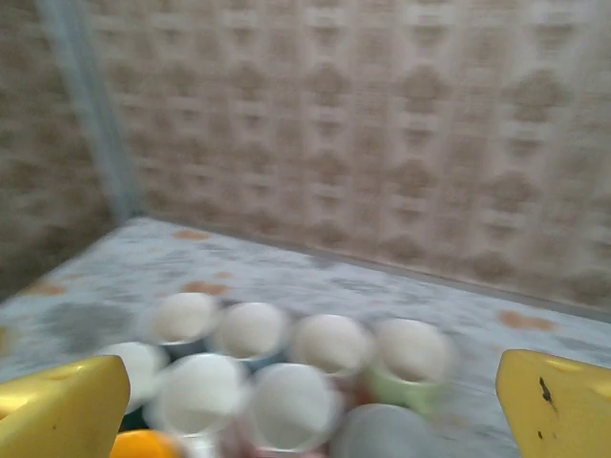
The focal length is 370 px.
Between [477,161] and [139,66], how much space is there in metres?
0.615

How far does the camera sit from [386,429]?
0.327m

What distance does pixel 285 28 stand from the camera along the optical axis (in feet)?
1.798

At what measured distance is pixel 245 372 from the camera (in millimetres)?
377

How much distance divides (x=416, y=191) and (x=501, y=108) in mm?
167

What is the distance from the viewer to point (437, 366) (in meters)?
0.379

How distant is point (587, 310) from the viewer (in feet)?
1.841

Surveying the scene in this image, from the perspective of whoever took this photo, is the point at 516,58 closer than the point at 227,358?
No

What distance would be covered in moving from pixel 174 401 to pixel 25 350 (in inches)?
12.96

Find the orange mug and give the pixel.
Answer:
(148,446)

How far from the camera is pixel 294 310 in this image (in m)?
0.574

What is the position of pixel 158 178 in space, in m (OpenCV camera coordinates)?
(-0.334, -0.111, 0.825)

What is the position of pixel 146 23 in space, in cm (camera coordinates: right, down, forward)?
(-28.0, -35.5, 63.7)

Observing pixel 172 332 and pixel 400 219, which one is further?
pixel 400 219

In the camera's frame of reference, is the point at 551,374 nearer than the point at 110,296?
Yes

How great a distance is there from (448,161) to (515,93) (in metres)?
0.121

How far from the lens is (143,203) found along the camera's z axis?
88.8 centimetres

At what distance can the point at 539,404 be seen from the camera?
7.8 cm
